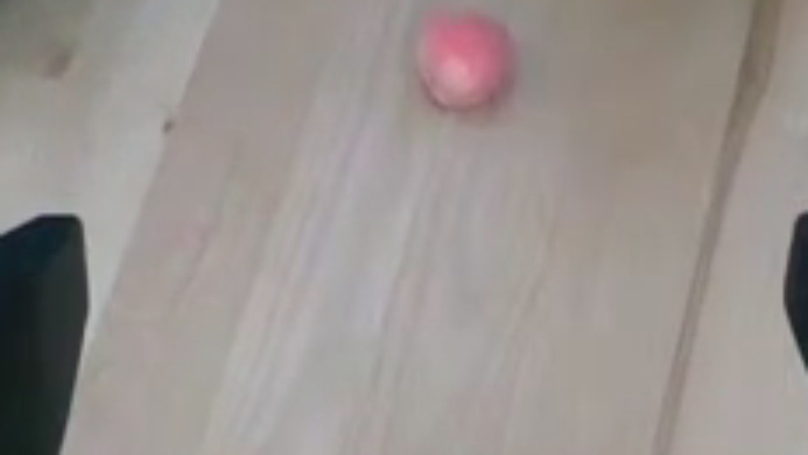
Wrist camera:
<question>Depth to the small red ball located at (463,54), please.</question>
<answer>38.1cm.</answer>
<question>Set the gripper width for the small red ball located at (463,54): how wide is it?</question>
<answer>3.2cm.</answer>
